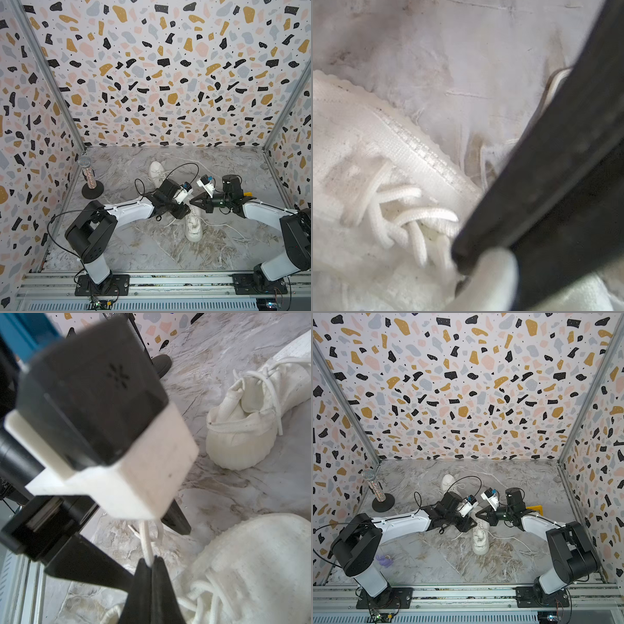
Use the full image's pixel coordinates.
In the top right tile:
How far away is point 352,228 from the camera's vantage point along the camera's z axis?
11.0cm

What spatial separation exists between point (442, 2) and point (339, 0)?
0.256ft

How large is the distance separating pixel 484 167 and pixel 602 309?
9.1 cm

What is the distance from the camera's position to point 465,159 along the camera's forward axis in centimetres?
20.0

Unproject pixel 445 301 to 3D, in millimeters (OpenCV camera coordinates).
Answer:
(-11, 54, 122)

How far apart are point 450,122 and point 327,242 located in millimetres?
113

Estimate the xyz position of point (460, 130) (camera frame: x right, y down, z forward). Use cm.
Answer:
(-0.7, -1.6, 20.2)

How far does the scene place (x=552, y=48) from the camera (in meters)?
0.260

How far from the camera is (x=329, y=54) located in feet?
0.534

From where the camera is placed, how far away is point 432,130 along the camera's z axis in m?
0.191

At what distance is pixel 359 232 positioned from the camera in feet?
0.364

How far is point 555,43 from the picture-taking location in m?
0.263

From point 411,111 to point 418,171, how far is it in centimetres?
6.3

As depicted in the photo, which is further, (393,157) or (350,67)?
(350,67)

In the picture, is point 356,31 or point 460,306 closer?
point 460,306

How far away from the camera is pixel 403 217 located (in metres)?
0.116
